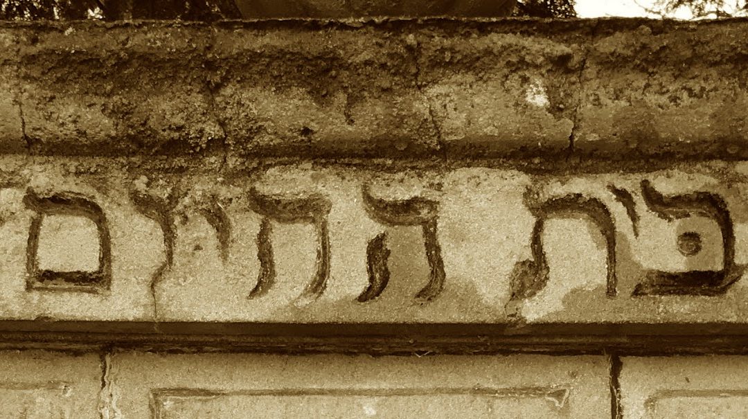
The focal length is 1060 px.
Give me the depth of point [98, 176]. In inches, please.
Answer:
46.9 inches from the camera.
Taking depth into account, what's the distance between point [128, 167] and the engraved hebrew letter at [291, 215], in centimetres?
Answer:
The distance is about 19.0 centimetres.
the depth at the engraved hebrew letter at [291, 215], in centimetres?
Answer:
Looks like 119.1 centimetres.
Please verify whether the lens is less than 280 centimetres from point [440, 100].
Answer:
yes
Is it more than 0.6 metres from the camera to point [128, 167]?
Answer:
yes
